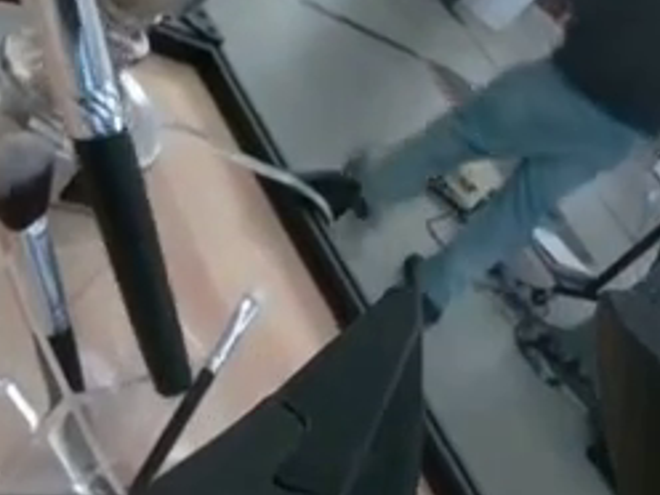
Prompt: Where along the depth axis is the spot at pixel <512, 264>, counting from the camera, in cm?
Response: Roughly 338.0 centimeters.

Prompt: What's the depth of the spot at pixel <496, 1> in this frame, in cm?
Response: Roughly 483.2 centimeters.

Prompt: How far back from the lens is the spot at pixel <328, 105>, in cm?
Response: Roughly 331.0 centimeters.

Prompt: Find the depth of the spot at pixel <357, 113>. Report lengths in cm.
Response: Roughly 346.7 centimeters.

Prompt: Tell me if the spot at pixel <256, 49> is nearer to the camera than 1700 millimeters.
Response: No.

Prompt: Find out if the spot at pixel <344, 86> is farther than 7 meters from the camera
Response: No.

